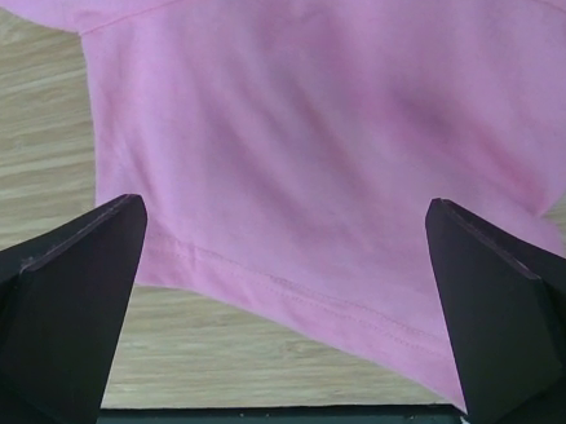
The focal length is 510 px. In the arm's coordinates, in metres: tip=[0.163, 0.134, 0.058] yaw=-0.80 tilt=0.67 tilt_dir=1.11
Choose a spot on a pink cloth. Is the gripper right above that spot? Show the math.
Pink cloth: at (345, 34)
Spot straight below the gripper: (317, 167)
Error right in the picture ≈ 0.009 m
Error up in the picture ≈ 0.050 m
Picture right, in the arm's axes = (cos(yaw), sin(yaw)) = (cos(-0.80), sin(-0.80)) = (0.697, -0.717)
Picture up, in the arm's axes = (-sin(yaw), cos(yaw)) = (0.717, 0.697)
Move = error right · picture right + error up · picture up = 0.009 · (0.697, -0.717) + 0.050 · (0.717, 0.697) = (0.042, 0.028) m
Goal = tip + move = (0.163, 0.134) + (0.042, 0.028) = (0.205, 0.162) m
Length of the move = √(0.042² + 0.028²) = 0.050 m
Lined up (within 0.02 m)? 0.050 ≥ 0.02, so no
